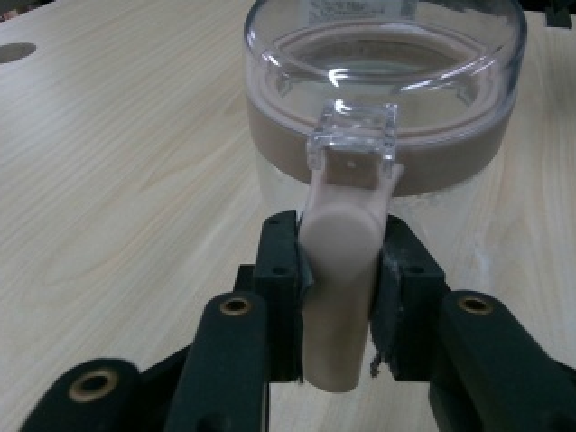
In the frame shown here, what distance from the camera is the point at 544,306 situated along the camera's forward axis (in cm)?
16.2

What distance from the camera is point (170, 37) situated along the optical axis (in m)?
0.388

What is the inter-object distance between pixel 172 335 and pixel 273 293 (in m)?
0.108

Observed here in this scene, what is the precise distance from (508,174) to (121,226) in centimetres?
21.7

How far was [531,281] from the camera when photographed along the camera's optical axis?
172 millimetres

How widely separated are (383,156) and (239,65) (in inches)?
11.73

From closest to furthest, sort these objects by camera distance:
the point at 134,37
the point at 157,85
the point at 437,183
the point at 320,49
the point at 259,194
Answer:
the point at 437,183, the point at 320,49, the point at 259,194, the point at 157,85, the point at 134,37

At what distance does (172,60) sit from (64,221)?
197mm

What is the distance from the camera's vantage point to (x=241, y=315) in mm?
66

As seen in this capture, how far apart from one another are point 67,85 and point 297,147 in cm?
31.5

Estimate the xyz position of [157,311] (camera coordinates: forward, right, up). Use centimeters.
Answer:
(17.1, -5.6, -4.1)

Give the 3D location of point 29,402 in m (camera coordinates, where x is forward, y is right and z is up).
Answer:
(0.147, -0.096, -0.069)

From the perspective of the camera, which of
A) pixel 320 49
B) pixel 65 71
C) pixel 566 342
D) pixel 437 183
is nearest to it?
pixel 437 183

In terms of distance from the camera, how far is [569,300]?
16.4 centimetres

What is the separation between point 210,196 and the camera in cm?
22.2

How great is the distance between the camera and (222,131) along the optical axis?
0.267 metres

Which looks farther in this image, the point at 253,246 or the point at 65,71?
the point at 65,71

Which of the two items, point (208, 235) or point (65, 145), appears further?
point (65, 145)

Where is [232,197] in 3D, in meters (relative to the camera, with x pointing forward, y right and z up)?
(0.219, -0.031, 0.010)

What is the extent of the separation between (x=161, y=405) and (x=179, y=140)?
0.221m

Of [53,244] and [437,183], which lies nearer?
[437,183]

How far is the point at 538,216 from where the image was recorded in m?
0.198

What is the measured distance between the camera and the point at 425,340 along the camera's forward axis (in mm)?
73
